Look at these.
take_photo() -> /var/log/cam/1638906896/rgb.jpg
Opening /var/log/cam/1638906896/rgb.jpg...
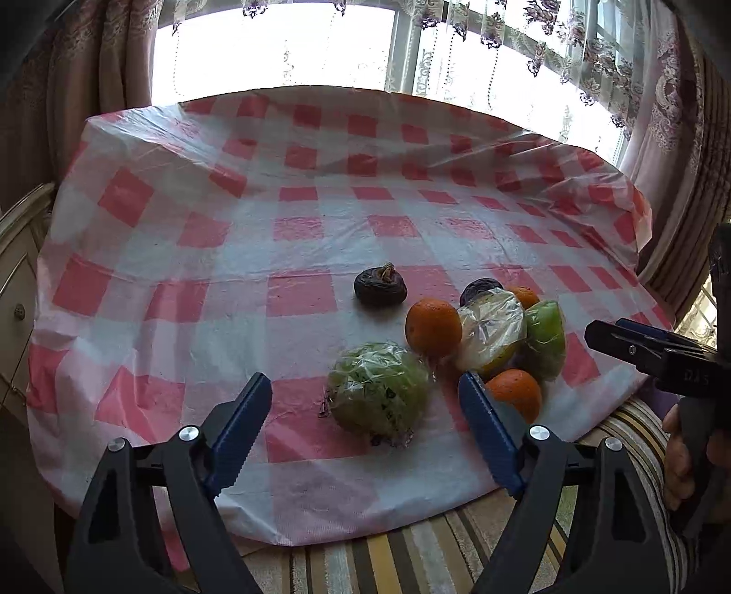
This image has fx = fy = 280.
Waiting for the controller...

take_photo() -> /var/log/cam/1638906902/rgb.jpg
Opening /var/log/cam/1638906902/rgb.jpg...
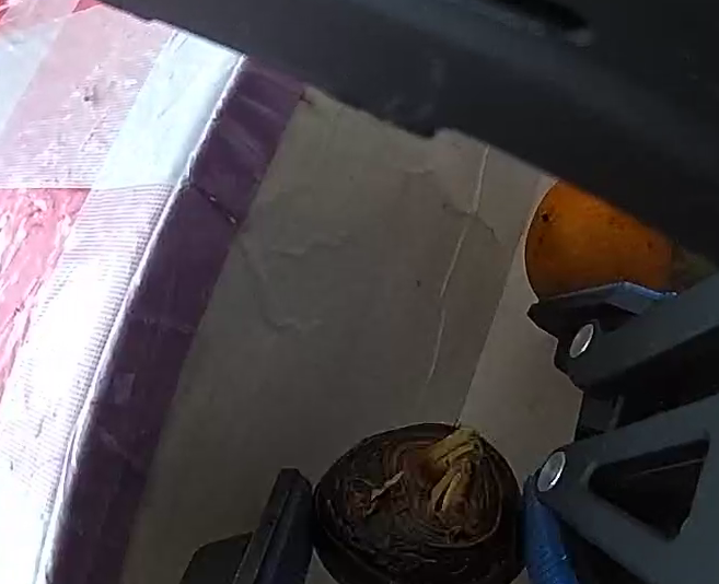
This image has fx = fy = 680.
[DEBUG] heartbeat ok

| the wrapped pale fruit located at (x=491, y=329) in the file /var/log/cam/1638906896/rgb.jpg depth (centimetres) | 17.1 |
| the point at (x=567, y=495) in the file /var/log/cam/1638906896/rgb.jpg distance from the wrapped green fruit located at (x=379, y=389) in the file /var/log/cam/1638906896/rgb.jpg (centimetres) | 14.4 |
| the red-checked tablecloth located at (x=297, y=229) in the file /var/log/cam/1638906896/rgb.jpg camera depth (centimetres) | 30.4 |
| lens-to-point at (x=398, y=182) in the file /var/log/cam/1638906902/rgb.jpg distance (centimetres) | 14.8 |
